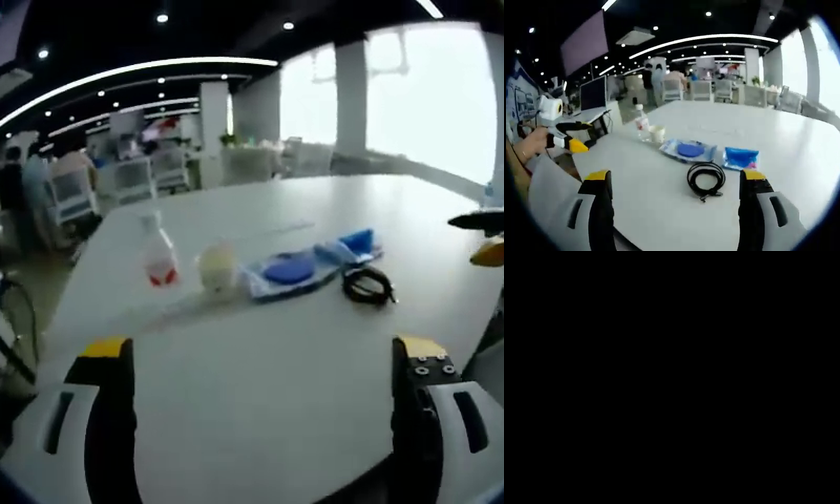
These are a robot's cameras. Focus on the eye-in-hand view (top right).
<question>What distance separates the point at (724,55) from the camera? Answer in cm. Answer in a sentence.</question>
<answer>The point at (724,55) sits about 480 cm away.</answer>
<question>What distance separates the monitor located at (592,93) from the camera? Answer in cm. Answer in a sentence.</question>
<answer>The monitor located at (592,93) sits about 64 cm away.</answer>
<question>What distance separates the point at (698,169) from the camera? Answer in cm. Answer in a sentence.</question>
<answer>The point at (698,169) sits about 33 cm away.</answer>
